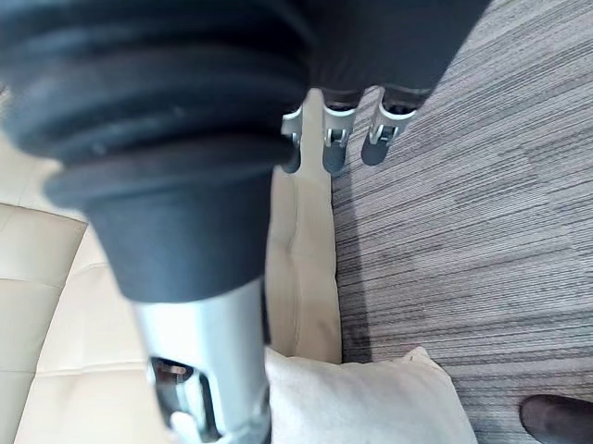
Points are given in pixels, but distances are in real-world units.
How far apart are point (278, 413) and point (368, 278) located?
460mm

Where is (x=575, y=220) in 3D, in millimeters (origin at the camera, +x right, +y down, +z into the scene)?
(472, -19, 450)

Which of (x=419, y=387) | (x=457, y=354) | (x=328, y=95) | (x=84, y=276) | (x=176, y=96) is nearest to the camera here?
(x=176, y=96)

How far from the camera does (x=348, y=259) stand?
0.694 metres

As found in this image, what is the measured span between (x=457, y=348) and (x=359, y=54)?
1.784 ft

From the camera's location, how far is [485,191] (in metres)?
0.561

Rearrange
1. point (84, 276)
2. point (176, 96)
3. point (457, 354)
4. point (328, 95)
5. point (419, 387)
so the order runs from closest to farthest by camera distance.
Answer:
1. point (176, 96)
2. point (328, 95)
3. point (419, 387)
4. point (457, 354)
5. point (84, 276)

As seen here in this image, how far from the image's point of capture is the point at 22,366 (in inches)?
23.79

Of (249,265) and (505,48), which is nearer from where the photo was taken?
(249,265)

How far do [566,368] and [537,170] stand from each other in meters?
0.347

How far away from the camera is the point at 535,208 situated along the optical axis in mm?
495

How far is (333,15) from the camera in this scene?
0.059 metres

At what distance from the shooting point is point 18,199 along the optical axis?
0.774 meters

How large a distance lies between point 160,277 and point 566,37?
941 mm

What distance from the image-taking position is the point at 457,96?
0.701 metres

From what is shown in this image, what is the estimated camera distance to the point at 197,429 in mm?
66

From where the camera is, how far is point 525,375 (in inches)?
16.13

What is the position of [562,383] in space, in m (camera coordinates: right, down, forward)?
(0.387, 0.214, 0.382)

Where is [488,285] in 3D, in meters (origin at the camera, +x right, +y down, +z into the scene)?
(0.351, 0.093, 0.488)

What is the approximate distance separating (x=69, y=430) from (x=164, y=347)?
526 millimetres

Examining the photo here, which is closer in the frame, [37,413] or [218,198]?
[218,198]

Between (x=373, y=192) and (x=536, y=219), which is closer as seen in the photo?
(x=536, y=219)

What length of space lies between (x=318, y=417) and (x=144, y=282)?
221mm
